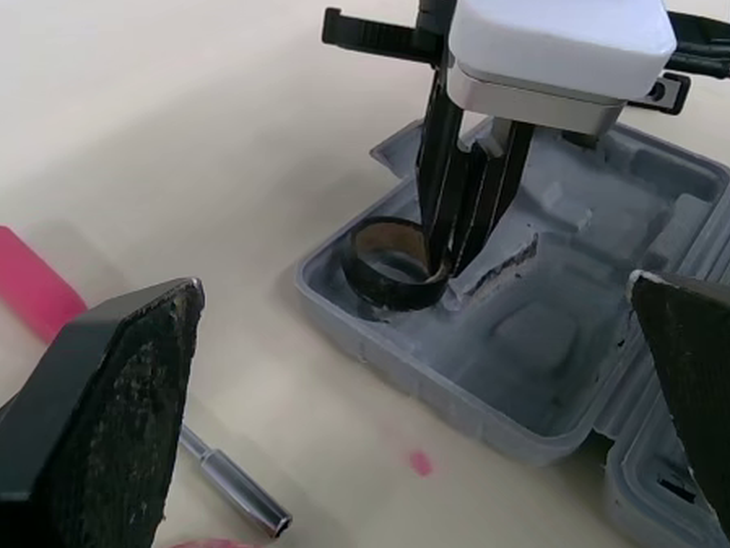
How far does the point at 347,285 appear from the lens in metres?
0.238

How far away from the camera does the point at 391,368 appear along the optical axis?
0.216 m

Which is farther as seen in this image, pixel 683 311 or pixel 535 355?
pixel 535 355

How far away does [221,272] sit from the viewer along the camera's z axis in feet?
0.817

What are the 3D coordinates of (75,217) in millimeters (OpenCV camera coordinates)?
(-123, -24, 269)

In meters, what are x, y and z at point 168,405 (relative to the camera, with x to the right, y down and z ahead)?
(-0.027, 0.018, 0.087)

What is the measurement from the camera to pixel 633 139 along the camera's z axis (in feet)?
1.030

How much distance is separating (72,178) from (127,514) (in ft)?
0.825

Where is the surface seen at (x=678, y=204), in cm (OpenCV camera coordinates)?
(13.9, -3.1, 28.1)

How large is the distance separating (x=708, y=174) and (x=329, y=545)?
238 millimetres

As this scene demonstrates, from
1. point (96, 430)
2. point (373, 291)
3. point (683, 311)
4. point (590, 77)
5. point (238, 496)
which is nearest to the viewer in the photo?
point (96, 430)

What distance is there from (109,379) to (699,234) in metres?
0.260

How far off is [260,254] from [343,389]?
0.231 feet

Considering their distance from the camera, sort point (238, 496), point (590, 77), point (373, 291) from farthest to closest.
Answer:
point (373, 291) > point (238, 496) > point (590, 77)

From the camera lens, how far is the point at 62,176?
0.947ft

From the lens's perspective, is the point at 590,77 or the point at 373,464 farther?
the point at 373,464

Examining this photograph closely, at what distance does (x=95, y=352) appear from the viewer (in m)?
0.069

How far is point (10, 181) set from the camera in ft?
0.933

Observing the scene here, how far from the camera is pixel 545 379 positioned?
0.720 feet

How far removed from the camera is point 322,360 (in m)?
0.225

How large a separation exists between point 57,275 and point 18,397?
18.1cm
